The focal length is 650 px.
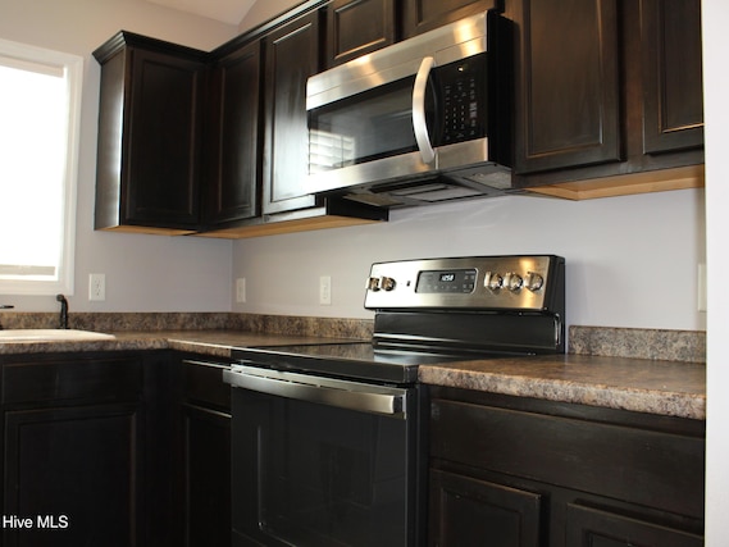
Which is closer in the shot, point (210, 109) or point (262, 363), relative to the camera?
point (262, 363)

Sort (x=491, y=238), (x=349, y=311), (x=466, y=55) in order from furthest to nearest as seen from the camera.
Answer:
(x=349, y=311)
(x=491, y=238)
(x=466, y=55)

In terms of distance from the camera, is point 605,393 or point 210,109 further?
point 210,109

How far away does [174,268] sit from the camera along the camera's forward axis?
3132 millimetres

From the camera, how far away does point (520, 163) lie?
1648mm

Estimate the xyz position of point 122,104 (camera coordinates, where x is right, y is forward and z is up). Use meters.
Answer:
(-1.01, 2.69, 0.70)

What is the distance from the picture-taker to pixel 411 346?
211cm

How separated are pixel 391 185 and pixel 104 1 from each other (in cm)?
187

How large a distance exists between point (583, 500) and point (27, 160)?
2581mm

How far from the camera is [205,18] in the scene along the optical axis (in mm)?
3230

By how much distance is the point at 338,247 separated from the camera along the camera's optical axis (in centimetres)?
265

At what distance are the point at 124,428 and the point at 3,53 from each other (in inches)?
64.8

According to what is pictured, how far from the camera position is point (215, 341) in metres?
2.29

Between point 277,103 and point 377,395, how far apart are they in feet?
4.59

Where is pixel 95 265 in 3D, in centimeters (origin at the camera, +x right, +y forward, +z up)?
(-120, 288, 3)

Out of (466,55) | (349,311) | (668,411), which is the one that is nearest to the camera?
(668,411)

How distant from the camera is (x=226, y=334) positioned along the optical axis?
8.96ft

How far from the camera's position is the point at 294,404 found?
1.75 m

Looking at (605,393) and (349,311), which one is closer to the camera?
(605,393)

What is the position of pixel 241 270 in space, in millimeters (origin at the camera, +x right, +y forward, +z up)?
(-614, 3225, 13)

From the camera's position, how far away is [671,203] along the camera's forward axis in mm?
1650

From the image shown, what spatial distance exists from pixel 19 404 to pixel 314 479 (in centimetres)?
108

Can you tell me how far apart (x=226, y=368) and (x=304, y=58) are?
1.12m
